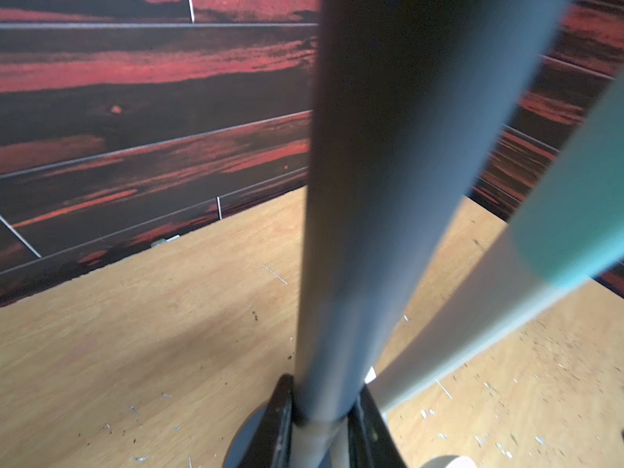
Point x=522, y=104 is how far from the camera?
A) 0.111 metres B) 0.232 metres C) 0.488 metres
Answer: C
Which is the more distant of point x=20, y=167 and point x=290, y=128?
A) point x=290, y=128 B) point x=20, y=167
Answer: A
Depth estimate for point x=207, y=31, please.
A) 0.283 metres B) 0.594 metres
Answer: A
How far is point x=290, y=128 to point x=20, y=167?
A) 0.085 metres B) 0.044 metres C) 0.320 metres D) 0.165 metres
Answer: C
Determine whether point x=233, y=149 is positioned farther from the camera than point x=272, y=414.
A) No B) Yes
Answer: B
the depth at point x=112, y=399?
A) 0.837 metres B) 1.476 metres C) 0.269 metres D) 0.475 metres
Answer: C
